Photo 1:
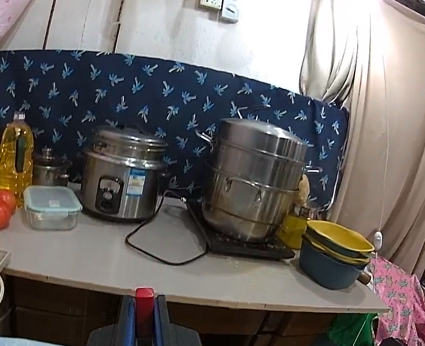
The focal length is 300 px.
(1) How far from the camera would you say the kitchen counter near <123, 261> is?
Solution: 25 in
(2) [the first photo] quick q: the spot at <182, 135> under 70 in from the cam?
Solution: yep
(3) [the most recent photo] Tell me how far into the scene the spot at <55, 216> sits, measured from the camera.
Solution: 26 in
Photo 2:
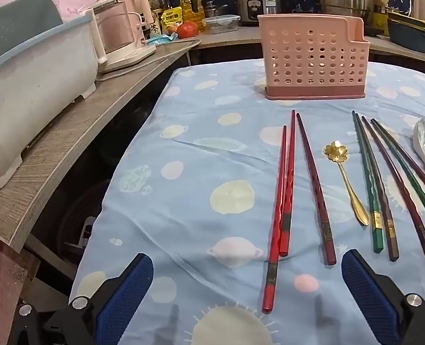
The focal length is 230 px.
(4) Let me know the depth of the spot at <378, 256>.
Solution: 6 in
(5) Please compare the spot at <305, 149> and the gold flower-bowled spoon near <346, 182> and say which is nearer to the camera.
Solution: the gold flower-bowled spoon near <346, 182>
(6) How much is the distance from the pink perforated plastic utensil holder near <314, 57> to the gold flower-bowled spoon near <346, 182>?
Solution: 9 in
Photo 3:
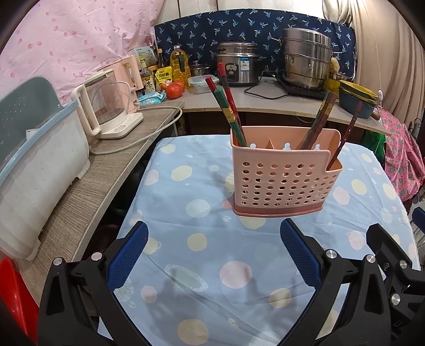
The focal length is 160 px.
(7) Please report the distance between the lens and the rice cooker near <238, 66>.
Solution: 28 in
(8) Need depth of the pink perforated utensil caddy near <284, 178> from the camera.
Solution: 9 in
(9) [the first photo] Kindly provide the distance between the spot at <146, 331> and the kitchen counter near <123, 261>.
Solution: 23 in
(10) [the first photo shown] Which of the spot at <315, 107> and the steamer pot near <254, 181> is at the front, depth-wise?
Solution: the steamer pot near <254, 181>
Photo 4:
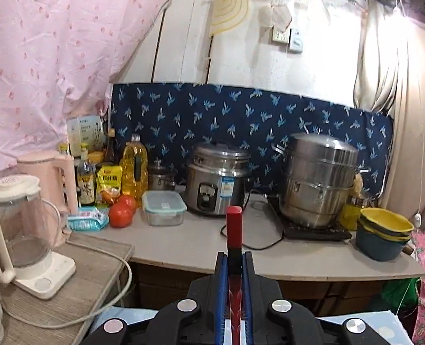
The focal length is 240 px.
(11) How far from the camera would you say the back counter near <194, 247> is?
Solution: 28 in
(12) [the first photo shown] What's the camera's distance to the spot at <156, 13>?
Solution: 43 in
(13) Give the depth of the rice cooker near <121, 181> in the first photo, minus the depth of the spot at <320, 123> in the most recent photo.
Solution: -11 in
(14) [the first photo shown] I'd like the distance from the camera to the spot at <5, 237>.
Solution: 22 in
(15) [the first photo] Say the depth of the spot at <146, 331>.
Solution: 4 in
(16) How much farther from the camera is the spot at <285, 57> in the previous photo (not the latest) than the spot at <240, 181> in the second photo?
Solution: 15 in
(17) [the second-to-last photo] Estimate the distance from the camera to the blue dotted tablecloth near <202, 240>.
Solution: 10 in
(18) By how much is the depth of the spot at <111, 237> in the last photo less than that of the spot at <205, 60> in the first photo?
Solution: 19 in
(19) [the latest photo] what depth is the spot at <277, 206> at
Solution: 38 in
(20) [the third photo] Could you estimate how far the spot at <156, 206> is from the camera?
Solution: 13 in
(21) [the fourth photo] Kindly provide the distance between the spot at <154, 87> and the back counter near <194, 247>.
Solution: 31 in
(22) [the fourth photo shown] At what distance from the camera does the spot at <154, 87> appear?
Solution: 43 in
